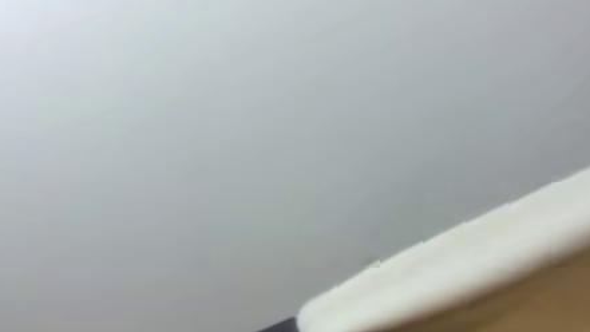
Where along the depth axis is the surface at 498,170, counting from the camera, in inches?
It's roughly 26.9 inches from the lens.

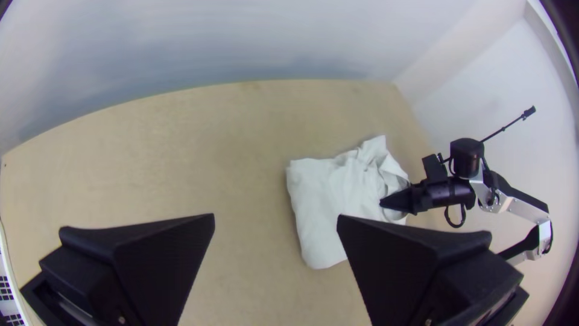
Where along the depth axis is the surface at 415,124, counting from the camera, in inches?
It's roughly 24.3 inches from the lens.

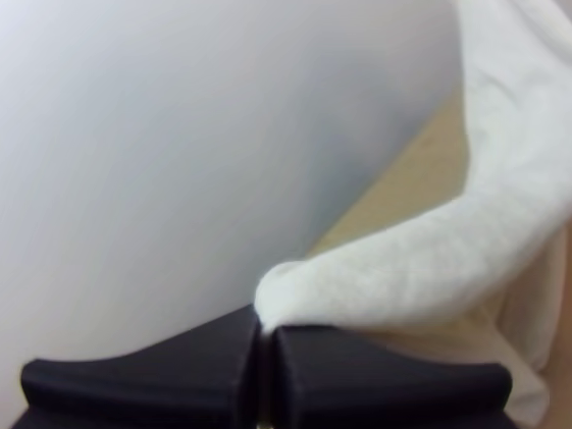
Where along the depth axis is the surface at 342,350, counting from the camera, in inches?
It's roughly 2.6 inches from the lens.

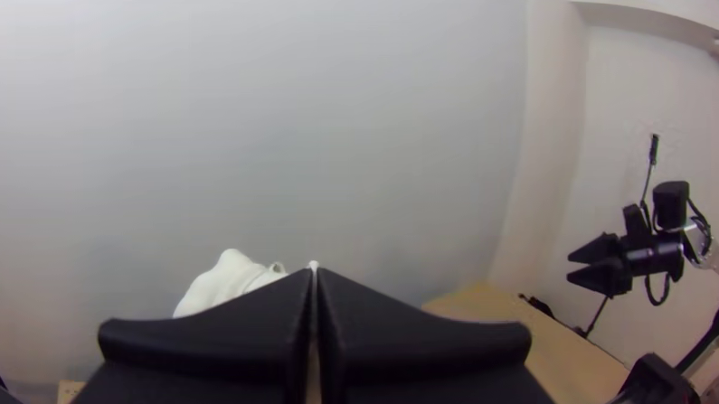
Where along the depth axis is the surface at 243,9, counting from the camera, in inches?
It's roughly 18.3 inches from the lens.

